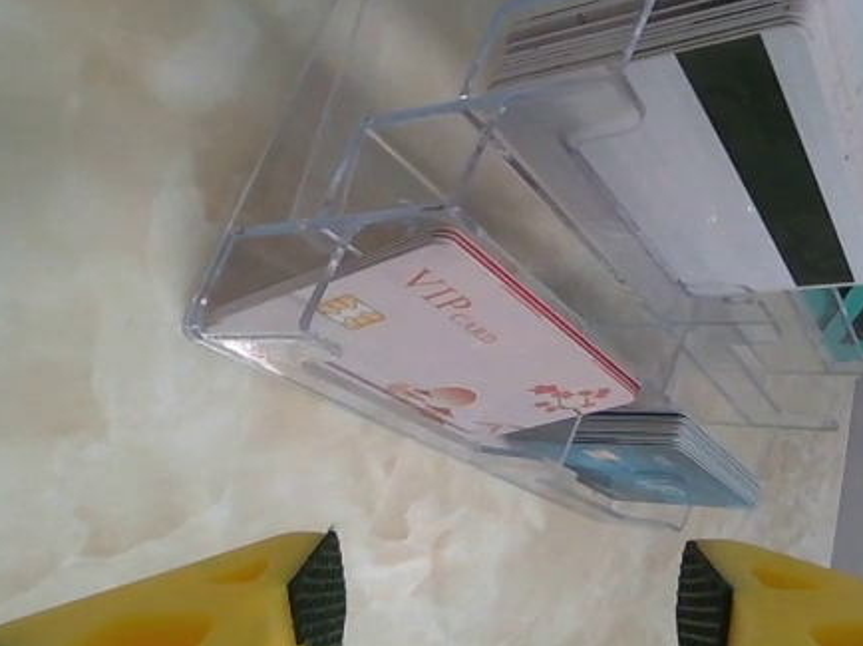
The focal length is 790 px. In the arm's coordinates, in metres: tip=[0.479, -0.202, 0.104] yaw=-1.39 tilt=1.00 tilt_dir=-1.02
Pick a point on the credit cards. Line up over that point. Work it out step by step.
Credit cards: at (758, 144)
Going straight down, the gripper lands at: (128, 437)
Gap right in the picture ≈ 0.063 m
Gap up in the picture ≈ 0.052 m
Picture right, in the arm's axes = (cos(yaw), sin(yaw)) = (cos(-1.39), sin(-1.39)) = (0.180, -0.984)
Picture up, in the arm's axes = (-sin(yaw), cos(yaw)) = (0.984, 0.180)
Move = gap right × picture right + gap up × picture up = 0.063 × (0.180, -0.984) + 0.052 × (0.984, 0.180) = (0.063, -0.053) m
New position = tip + move = (0.479, -0.202) + (0.063, -0.053) = (0.542, -0.255) m
Length of the move = √(0.063² + (-0.053)²) = 0.082 m
Lined up before the move (within 0.02 m)? 0.082 ≥ 0.02, so no
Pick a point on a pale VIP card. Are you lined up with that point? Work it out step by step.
Pale VIP card: at (480, 332)
Going straight down, the gripper lands at: (128, 437)
Gap right in the picture ≈ 0.049 m
Gap up in the picture ≈ 0.017 m
Picture right, in the arm's axes = (cos(yaw), sin(yaw)) = (cos(-1.39), sin(-1.39)) = (0.180, -0.984)
Picture up, in the arm's axes = (-sin(yaw), cos(yaw)) = (0.984, 0.180)
Move = gap right × picture right + gap up × picture up = 0.049 × (0.180, -0.984) + 0.017 × (0.984, 0.180) = (0.026, -0.045) m
New position = tip + move = (0.479, -0.202) + (0.026, -0.045) = (0.505, -0.247) m
Length of the move = √(0.026² + (-0.045)²) = 0.052 m
Lined up (within 0.02 m)? 0.052 ≥ 0.02, so no
